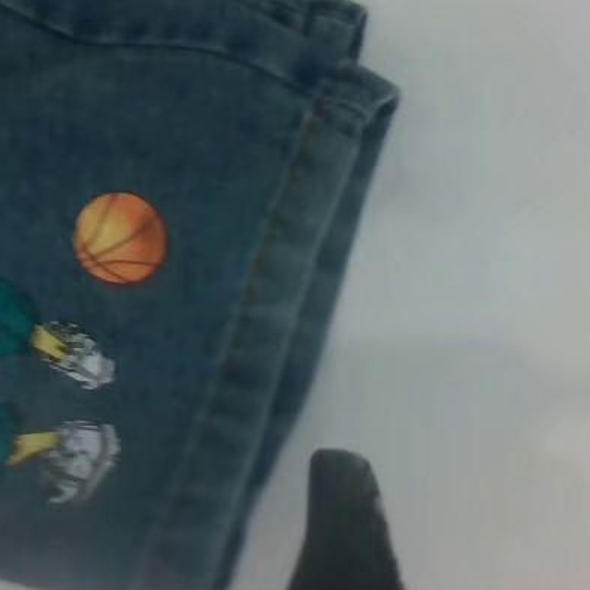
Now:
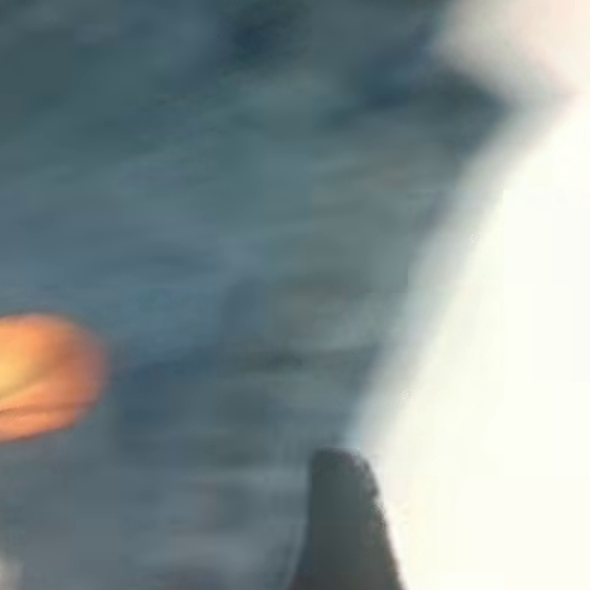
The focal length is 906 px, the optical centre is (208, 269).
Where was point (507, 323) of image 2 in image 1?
[400, 261]
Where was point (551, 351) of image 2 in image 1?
[431, 279]
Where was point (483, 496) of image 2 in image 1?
[402, 383]
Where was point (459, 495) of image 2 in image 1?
[386, 382]
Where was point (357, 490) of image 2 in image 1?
on the gripper
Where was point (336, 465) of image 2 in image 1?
on the gripper
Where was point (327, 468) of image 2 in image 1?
on the gripper
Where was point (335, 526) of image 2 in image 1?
on the gripper
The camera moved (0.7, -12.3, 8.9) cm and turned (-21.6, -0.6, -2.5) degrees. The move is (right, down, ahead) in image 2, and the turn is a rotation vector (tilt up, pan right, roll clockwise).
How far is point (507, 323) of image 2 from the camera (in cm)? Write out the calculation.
Match in image 1: (400, 261)
Lens distortion: small
Corrected for the turn = (400, 261) rotated by (21.6, 0.6, 2.5) degrees = (433, -90)
Shift in y = -90 - 323 = -413 px
Pixels from centre = -90 - 269 = -359 px
Depth = (focal length × move down - pixels from centre × move ahead) / shift = (906 × (-12.3) - (-359) × 8.9) / (-413) = (-11143.8 - (-3195.1)) / (-413) = -7948.7 / (-413) = 19.2 cm
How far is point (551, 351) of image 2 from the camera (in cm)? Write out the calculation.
Match in image 1: (431, 279)
Lens distortion: small
Corrected for the turn = (431, 279) rotated by (21.6, 0.6, 2.5) degrees = (464, -67)
Shift in y = -67 - 351 = -418 px
Pixels from centre = -67 - 269 = -336 px
Depth = (focal length × move down - pixels from centre × move ahead) / shift = (906 × (-12.3) - (-336) × 8.9) / (-418) = (-11143.8 - (-2990.4)) / (-418) = -8153.4 / (-418) = 19.5 cm
